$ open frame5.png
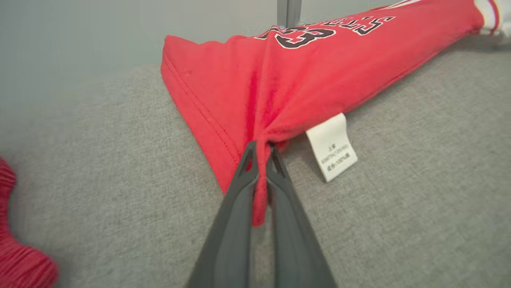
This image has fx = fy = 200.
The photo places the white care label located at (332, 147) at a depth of 0.108 metres.
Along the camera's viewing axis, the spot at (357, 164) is 0.113 metres out.
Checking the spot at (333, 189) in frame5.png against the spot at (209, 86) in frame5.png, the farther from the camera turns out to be the spot at (209, 86) in frame5.png.
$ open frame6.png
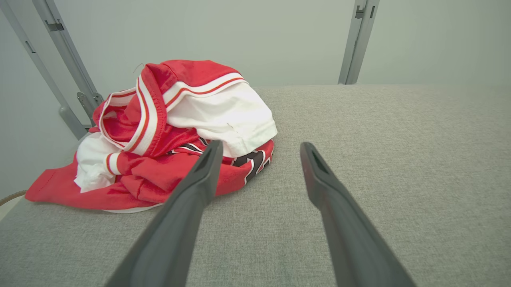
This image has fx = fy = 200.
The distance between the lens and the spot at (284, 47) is 0.649 metres.
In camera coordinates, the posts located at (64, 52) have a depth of 0.618 metres.
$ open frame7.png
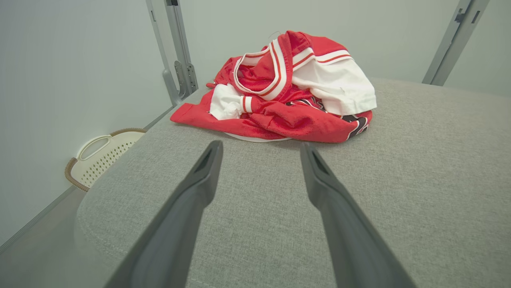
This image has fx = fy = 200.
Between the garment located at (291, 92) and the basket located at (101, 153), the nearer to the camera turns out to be the garment.
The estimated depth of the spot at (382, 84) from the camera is 0.387 metres.
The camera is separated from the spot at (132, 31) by 0.610 metres.
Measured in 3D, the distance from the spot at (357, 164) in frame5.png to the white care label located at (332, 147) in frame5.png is 0.021 metres.
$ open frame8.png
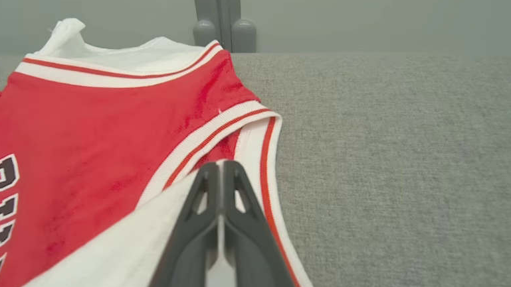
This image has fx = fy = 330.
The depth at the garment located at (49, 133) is 0.169 metres.
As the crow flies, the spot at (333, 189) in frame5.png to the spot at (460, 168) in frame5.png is 0.078 metres.
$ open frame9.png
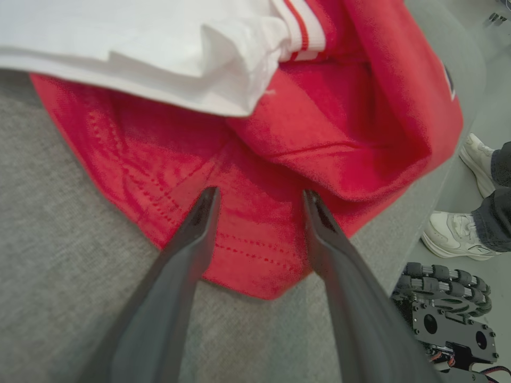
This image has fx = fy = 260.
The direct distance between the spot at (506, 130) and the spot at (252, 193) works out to 1.710 metres.
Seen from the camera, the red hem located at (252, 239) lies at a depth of 0.101 metres.
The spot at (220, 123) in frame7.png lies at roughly 0.262 metres from the camera.
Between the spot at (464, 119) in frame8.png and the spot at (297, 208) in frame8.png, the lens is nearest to the spot at (297, 208) in frame8.png.
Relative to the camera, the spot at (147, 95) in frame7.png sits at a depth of 0.717 metres.
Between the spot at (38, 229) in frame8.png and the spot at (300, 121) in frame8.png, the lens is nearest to the spot at (38, 229) in frame8.png.
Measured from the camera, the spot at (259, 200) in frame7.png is 0.199 metres away.
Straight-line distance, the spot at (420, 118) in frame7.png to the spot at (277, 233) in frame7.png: 0.276 metres.
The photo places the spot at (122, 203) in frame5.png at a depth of 0.107 metres.
